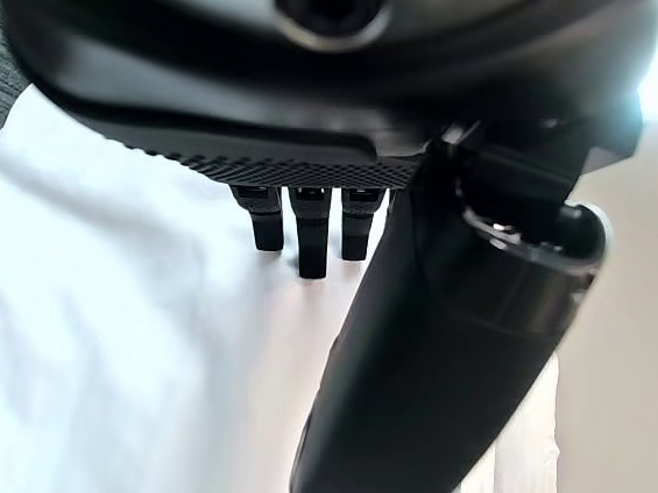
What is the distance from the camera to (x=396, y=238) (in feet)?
0.236

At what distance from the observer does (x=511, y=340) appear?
0.062 m

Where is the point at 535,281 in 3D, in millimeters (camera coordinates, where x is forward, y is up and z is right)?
(59, -6, 35)

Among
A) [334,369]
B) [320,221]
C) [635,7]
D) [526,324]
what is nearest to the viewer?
[635,7]

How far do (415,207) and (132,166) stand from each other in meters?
0.222

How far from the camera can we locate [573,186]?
60mm

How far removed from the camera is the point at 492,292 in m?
0.060

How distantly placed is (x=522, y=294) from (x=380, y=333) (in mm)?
28

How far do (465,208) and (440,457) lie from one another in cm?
5.6

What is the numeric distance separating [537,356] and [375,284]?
33mm

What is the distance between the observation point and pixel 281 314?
7.99 inches

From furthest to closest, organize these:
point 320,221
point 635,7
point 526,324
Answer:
1. point 320,221
2. point 526,324
3. point 635,7

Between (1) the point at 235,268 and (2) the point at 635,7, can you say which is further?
(1) the point at 235,268

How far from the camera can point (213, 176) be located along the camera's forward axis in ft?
0.277

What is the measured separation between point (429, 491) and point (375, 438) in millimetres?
19

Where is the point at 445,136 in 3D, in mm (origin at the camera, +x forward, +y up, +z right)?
(61, 19, 20)

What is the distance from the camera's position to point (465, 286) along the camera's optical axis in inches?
2.42

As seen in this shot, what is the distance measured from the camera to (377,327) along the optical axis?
7.3 centimetres

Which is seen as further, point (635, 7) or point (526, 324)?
point (526, 324)

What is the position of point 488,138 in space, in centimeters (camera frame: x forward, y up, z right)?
(6.0, 1.8, 2.7)

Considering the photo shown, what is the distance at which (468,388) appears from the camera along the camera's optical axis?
0.225 ft

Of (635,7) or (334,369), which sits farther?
(334,369)

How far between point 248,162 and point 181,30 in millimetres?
30
